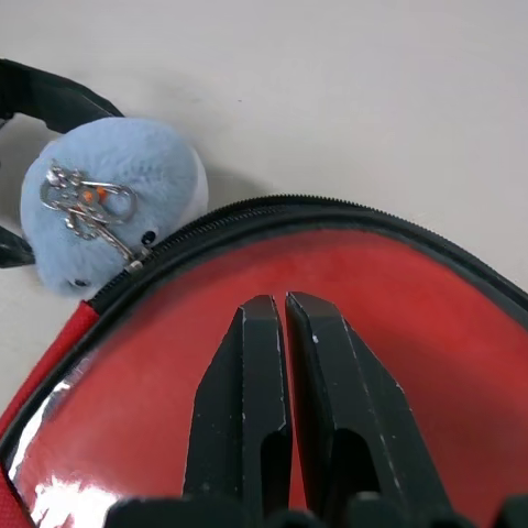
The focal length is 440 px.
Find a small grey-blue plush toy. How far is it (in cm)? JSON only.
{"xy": [114, 186], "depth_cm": 14.5}
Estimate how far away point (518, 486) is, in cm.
11.0
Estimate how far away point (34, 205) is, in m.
0.147
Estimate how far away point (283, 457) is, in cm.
6.3
